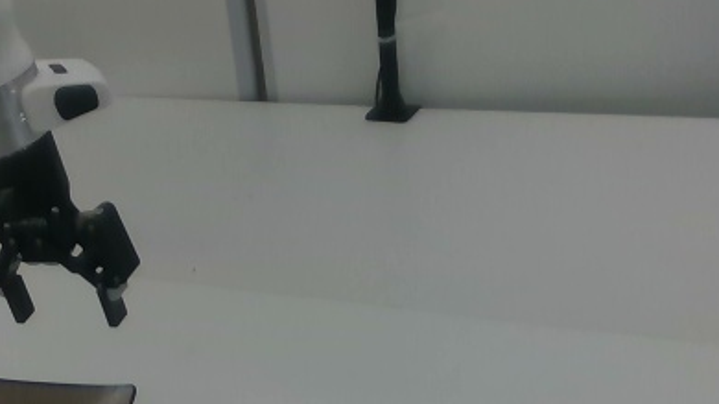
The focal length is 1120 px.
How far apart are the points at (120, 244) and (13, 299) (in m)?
0.125
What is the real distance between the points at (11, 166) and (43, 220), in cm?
5.9
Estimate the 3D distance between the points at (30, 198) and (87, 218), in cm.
4.6
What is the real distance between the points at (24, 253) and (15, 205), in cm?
6.7
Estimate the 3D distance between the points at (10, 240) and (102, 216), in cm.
8.2
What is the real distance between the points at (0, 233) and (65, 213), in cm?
6.5
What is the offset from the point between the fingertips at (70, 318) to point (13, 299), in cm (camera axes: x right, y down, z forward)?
-4.7, -1.5, 0.0
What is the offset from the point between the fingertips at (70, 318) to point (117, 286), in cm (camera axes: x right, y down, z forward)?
4.3, -2.4, -4.4
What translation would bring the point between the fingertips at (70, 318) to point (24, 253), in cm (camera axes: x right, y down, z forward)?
-3.0, -5.0, -4.4
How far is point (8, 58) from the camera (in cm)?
77.6
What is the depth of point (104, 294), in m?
0.883
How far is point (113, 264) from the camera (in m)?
0.856
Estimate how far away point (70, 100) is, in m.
0.809
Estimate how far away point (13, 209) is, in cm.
82.8
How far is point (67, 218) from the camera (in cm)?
85.1
